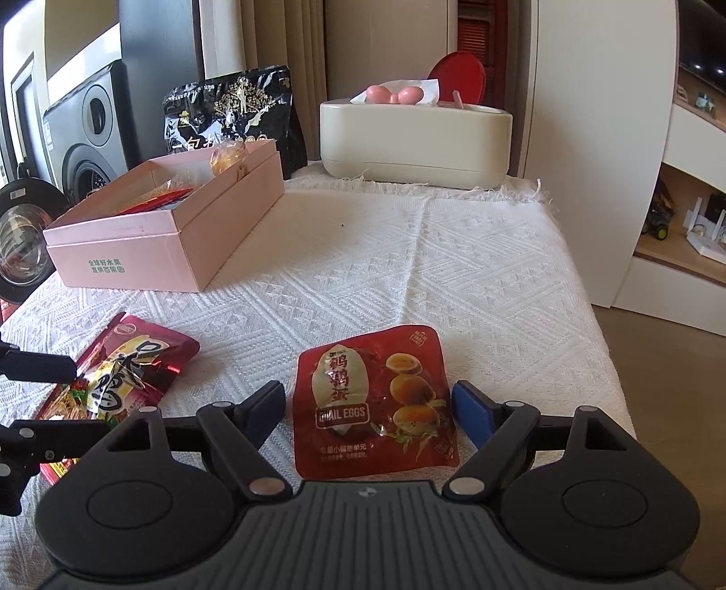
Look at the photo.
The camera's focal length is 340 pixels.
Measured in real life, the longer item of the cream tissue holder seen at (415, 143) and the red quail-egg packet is the cream tissue holder.
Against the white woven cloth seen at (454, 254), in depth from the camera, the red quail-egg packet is closer.
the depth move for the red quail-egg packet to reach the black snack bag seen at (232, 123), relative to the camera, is farther
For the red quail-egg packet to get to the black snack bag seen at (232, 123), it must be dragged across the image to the left.
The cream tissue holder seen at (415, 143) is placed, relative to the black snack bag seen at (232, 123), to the right in this shot.
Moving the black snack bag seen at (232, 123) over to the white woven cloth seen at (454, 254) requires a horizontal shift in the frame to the right.
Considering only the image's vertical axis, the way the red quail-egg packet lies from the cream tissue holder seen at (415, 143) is down.
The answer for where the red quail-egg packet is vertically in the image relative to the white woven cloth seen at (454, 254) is down.
